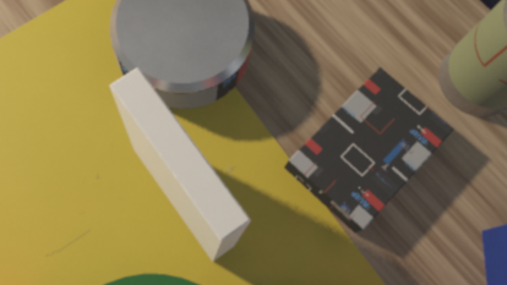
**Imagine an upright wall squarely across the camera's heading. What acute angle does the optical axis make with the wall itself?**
about 18 degrees

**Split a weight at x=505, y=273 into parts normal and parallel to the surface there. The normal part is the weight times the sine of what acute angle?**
about 0 degrees

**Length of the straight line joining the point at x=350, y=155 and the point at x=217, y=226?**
about 12.7 cm

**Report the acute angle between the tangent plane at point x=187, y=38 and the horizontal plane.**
about 0 degrees

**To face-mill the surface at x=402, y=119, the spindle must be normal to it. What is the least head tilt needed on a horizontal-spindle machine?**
about 90 degrees

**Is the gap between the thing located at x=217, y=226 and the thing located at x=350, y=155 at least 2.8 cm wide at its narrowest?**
yes

